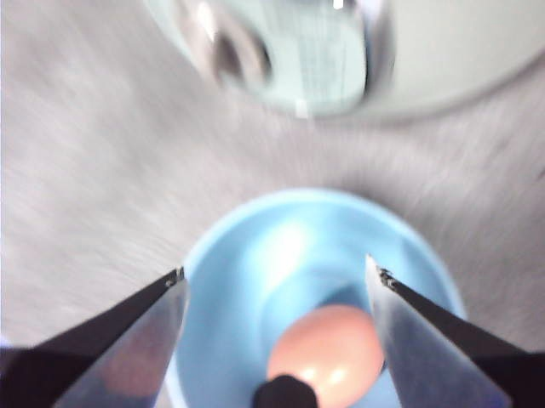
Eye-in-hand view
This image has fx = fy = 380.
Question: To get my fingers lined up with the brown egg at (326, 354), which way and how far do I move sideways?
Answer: 0.8 inches to the right

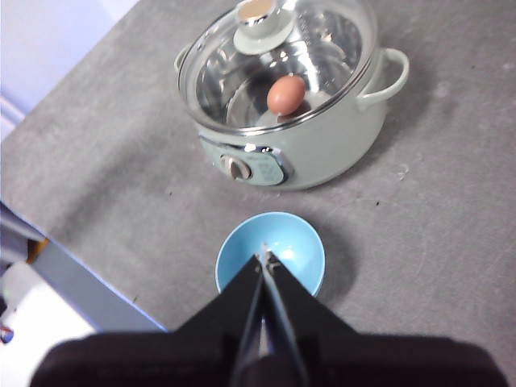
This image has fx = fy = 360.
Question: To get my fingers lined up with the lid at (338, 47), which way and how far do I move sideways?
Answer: 3.8 inches to the right

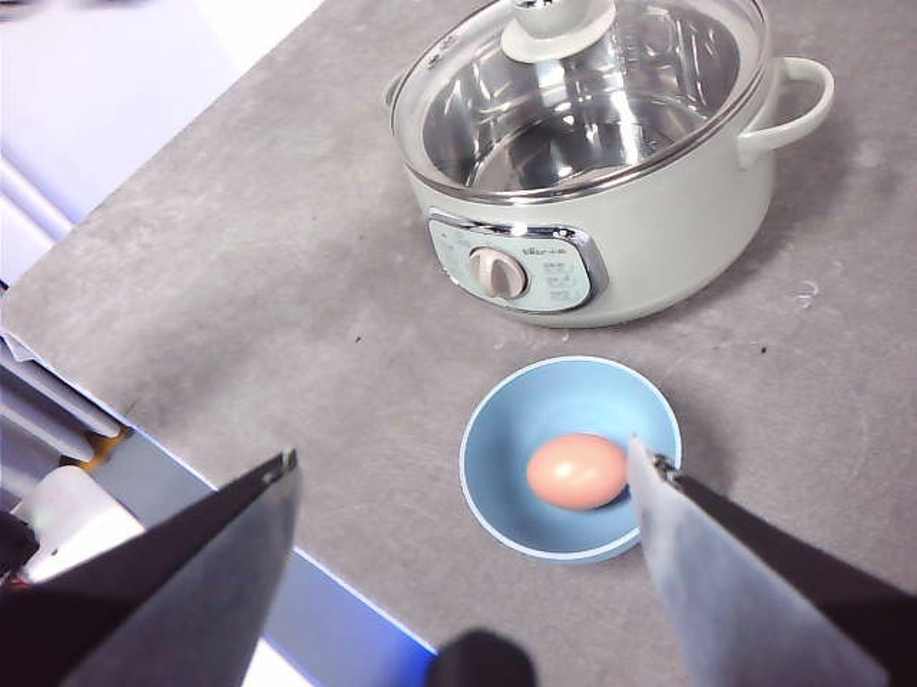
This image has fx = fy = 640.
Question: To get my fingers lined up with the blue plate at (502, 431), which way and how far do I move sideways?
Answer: 0.8 inches to the right

